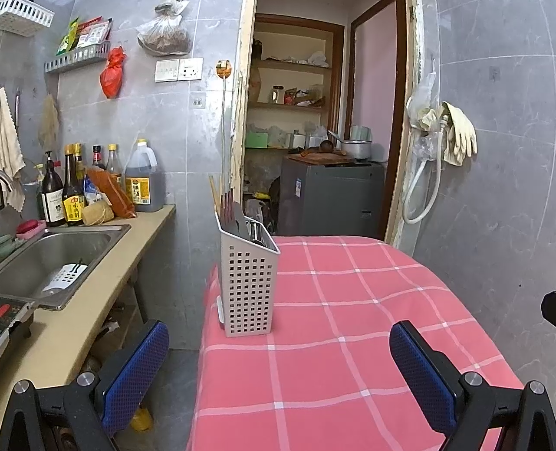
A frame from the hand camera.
- So how far away from us is the white holder located at (247,291) in this picture? Answer in mm. Just the number.
= 337
- Point to a sink.
= (63,256)
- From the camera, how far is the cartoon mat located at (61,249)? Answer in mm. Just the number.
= can't see any cartoon mat
